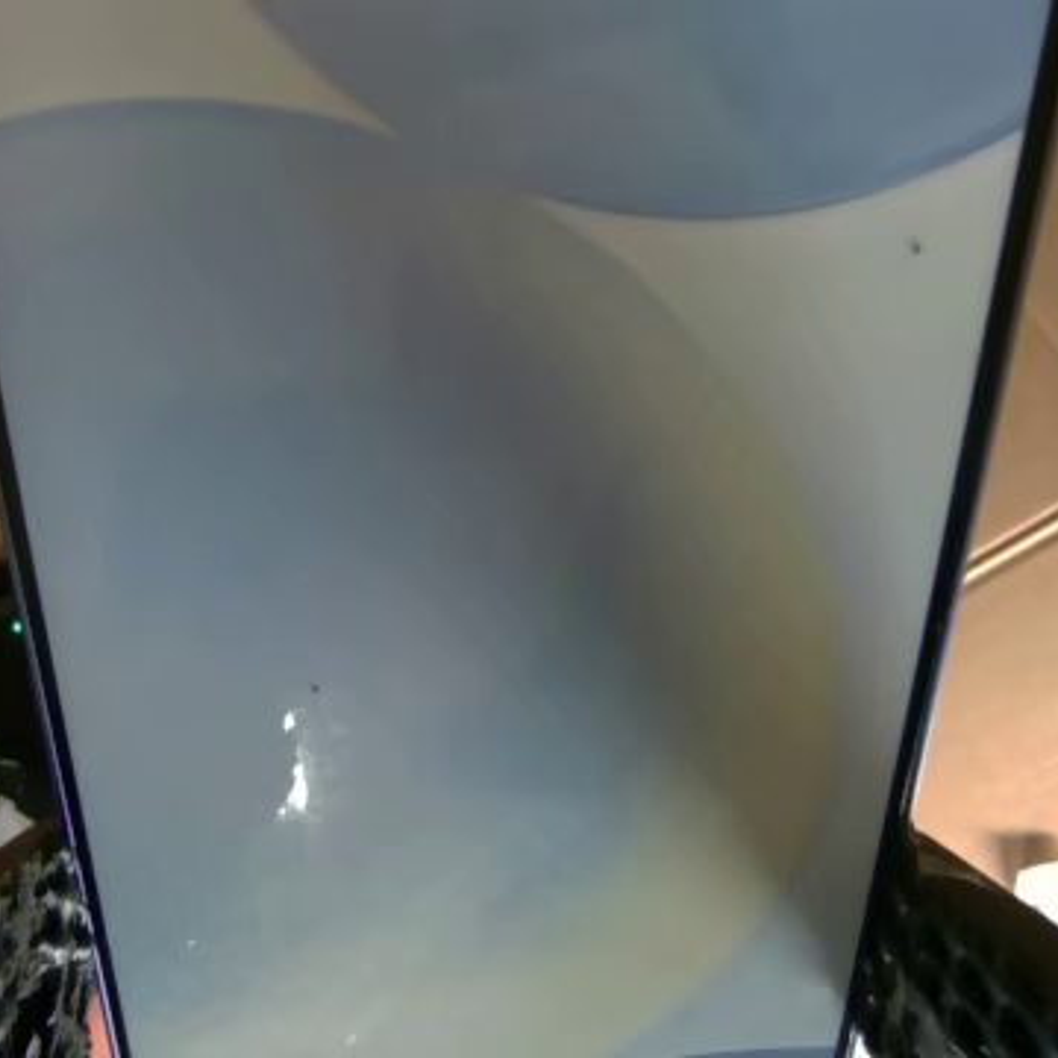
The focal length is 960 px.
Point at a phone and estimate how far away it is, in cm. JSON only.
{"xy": [492, 295], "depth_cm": 7.0}
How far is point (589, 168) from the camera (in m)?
0.066
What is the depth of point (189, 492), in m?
0.077
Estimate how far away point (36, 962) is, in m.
0.078
